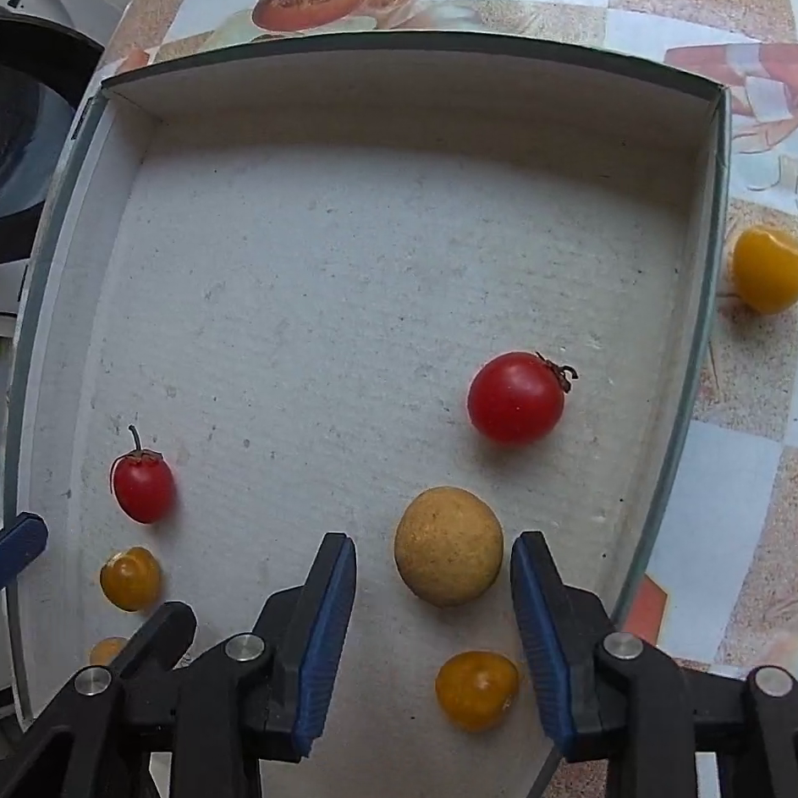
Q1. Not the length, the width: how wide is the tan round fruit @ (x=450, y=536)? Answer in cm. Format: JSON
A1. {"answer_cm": 2.7}

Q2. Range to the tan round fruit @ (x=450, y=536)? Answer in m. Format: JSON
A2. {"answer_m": 0.117}

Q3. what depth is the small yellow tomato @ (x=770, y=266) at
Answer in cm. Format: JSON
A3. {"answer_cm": 9.8}

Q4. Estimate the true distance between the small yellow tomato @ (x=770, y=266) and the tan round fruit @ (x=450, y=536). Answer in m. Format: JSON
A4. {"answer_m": 0.099}

